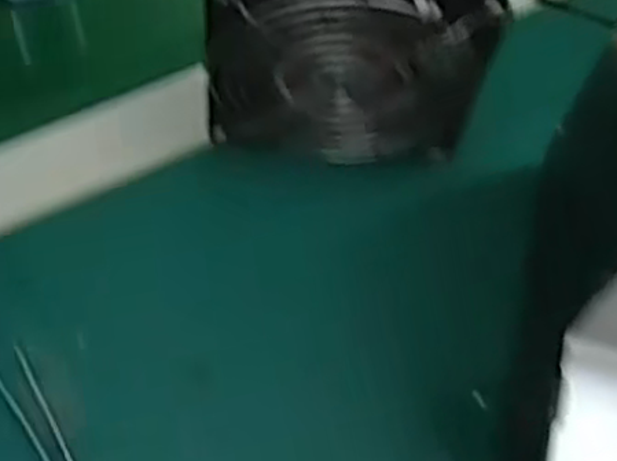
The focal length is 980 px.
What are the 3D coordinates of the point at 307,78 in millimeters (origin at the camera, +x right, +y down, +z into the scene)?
(-1, -65, 425)

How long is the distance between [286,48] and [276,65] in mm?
11

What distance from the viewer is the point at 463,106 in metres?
0.45

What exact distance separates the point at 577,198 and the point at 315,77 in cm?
13.1

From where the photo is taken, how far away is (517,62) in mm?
443

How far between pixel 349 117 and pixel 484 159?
7.3 centimetres

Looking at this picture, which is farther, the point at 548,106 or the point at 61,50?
the point at 61,50

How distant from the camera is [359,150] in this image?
46.2 centimetres

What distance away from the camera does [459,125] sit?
466 millimetres

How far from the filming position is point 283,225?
0.49 metres

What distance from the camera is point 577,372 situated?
0.35 meters

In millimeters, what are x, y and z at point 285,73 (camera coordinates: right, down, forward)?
(-10, -68, 423)

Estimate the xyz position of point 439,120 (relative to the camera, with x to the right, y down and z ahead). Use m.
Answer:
(0.060, -0.051, 0.461)

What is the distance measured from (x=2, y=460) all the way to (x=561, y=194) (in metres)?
0.27

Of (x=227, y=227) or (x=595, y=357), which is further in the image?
(x=227, y=227)

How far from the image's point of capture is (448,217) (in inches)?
19.11

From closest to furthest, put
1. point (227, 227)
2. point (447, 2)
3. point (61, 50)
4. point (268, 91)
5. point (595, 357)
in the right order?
point (595, 357), point (447, 2), point (268, 91), point (227, 227), point (61, 50)

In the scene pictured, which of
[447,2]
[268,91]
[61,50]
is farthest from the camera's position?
[61,50]

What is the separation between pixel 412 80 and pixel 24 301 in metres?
0.20

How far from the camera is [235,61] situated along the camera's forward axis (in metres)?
0.42

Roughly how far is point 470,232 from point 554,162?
0.05 m

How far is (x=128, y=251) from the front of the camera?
0.48m

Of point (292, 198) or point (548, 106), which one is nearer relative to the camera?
point (548, 106)
